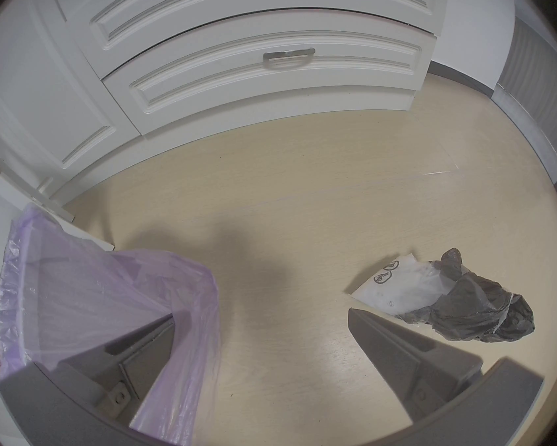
How far away from the viewer does point (144, 164) sit (mm)? No need to be exact.
Answer:
416mm.
How far away from the viewer does point (383, 278) sit (mm)? No need to be exact.
Answer:
199mm.
How far away from the viewer does point (401, 147) sit (mm)? No need to be exact.
Answer:
356mm.
How far away from the viewer does point (420, 246) sit (mm)? No need to be exact.
Answer:
252mm.
